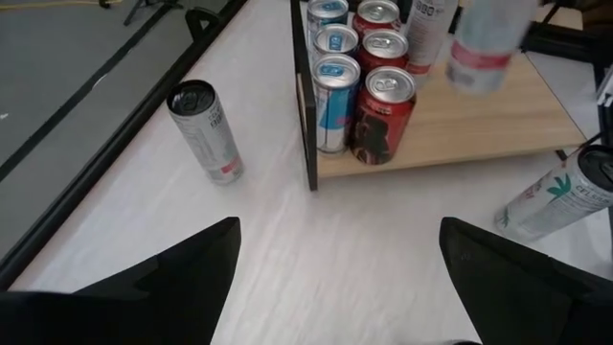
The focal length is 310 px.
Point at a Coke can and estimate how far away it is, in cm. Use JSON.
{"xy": [384, 48], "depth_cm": 36.1}
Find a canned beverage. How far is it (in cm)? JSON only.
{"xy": [192, 101], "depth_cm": 33.9}
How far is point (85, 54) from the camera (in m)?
1.880
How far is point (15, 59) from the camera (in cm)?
185.9
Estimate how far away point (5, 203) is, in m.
1.384
